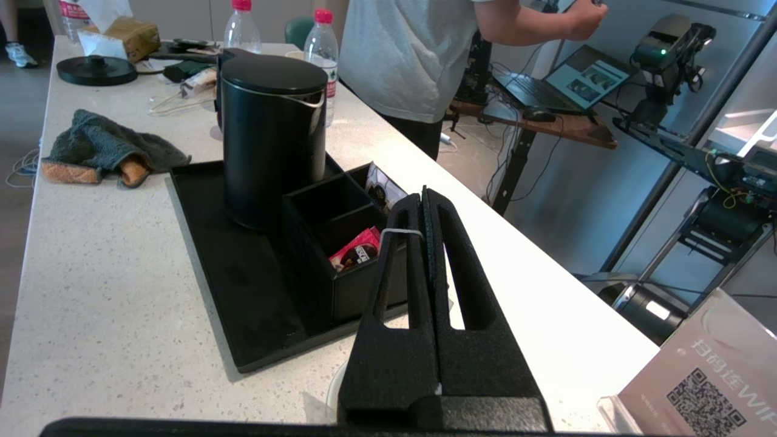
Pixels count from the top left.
### Which direction, right or left, gets the lid over to the tissue box at [128, 41]?
left

### Would a person carrying the matte black kettle over to the tissue box at [128, 41] have to move it toward the right or the left side of the photo?
left

### Against the black tray at [276, 325] as a reference, what is the depth of the tissue box at [128, 41] relative to the camera? Answer farther or closer.
farther

### Direction check: does moving the tissue box at [128, 41] to the black tray at [276, 325] mean going left or right in the image?
right

### Using the matte black kettle as the anchor, which vertical direction in the image is the black tray at [276, 325]? Answer up or down.
down

### If the robot picked up the tissue box at [128, 41] and set it down at the lid, would the object move farther from the camera or closer to the camera?
closer

### Does the matte black kettle come in wider than 0.057 m? (Y/N)
Y

### Relative to the photo, should the black tray at [276, 325] be pushed down or up so it arrives at the lid?
up

